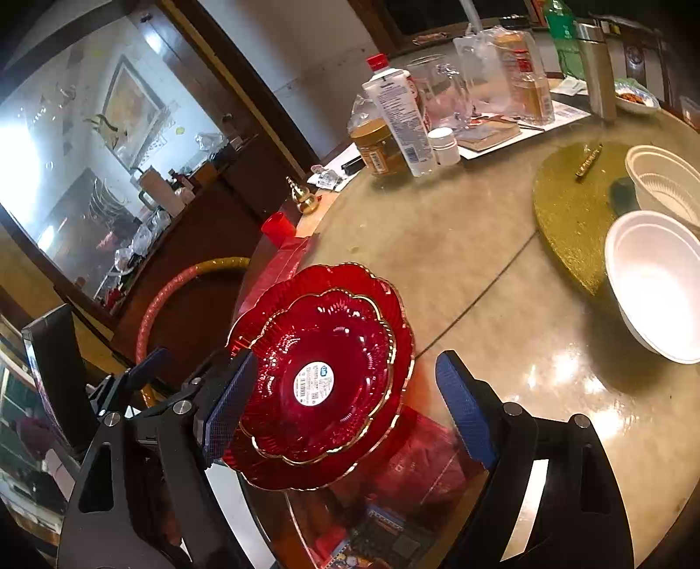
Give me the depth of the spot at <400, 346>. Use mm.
173

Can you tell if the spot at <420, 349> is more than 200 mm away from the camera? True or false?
true

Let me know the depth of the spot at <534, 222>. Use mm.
249

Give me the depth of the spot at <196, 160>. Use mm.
1073

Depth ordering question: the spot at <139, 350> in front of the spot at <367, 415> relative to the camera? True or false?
false

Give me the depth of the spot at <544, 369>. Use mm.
168

